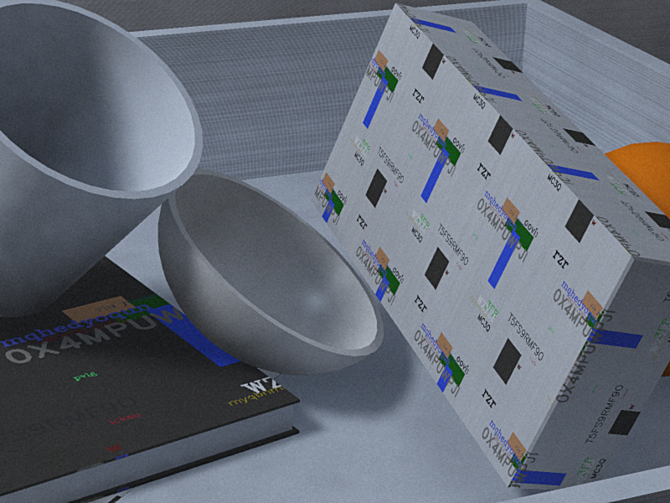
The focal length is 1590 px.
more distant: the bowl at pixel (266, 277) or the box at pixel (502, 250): bowl
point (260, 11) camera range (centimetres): 106.6
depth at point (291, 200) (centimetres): 70.9
